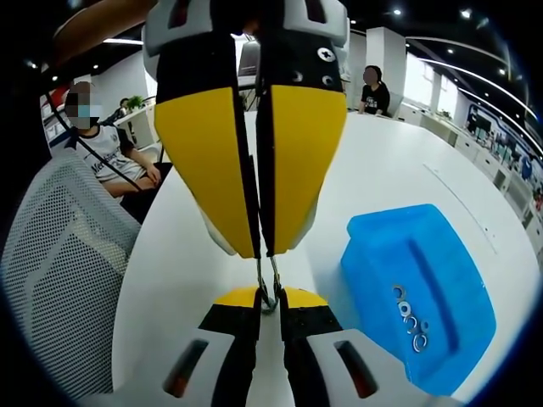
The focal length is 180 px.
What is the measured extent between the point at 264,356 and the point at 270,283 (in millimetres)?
64

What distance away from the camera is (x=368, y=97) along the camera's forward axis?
5.390ft

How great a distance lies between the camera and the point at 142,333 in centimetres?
9.6

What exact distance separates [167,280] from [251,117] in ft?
1.778

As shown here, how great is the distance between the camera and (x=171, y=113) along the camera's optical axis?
3.5 cm

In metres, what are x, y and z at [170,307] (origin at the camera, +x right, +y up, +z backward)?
(-0.090, -0.088, -0.121)

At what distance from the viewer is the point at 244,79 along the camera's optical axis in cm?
67.4

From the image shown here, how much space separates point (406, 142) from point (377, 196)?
38.7 centimetres

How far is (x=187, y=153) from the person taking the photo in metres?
0.038

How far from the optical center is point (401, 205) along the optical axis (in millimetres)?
213

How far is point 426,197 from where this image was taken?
8.88 inches

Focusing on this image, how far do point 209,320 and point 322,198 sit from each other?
19.6cm

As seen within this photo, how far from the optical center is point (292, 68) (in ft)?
0.120

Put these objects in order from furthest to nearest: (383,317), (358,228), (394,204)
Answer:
(394,204)
(358,228)
(383,317)

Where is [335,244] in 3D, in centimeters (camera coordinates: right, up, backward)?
(6.4, -3.8, -17.2)

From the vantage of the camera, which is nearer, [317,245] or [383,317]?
[383,317]

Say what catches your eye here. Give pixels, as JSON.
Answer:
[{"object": "blue container", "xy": [440, 254]}, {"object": "thin metal tweezers", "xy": [276, 272]}]

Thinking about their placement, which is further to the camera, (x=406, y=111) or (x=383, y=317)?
(x=406, y=111)
